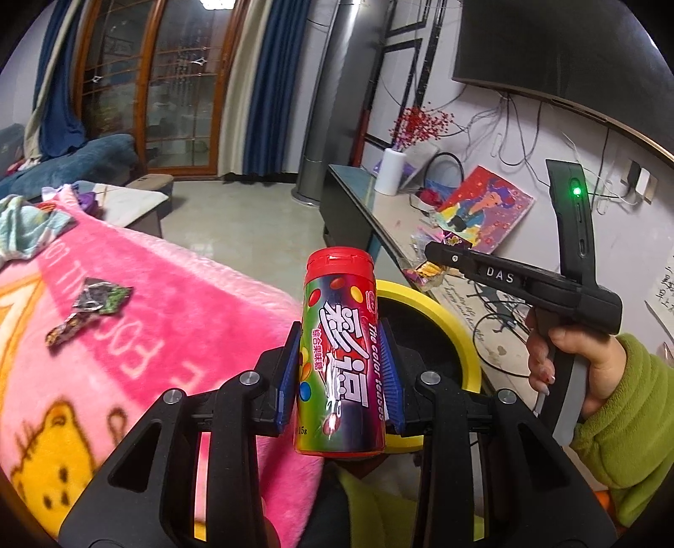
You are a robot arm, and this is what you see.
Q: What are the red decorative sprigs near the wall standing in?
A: The red sprigs are standing in a white vase.
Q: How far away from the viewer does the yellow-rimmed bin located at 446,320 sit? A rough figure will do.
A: 39 cm
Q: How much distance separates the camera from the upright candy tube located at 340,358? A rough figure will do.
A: 9 cm
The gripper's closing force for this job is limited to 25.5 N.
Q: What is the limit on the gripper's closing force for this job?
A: The closing force is limited to 25.5 N.
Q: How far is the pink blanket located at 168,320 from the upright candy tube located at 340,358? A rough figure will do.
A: 22 cm
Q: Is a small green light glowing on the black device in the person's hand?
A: Yes, a small green light is glowing on it.
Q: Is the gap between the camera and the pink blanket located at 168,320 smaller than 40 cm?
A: yes
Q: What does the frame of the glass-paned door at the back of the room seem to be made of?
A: The door frame seems to be made of brown wood.
